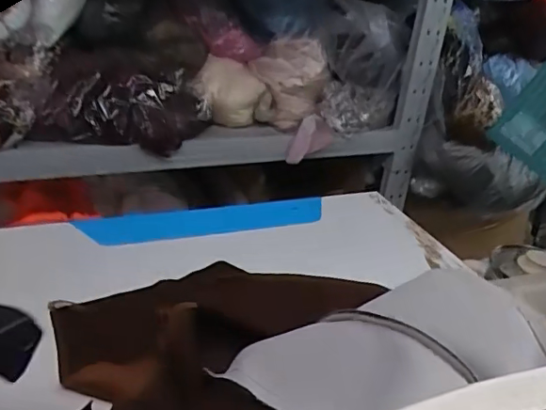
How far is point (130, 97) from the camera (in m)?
1.079
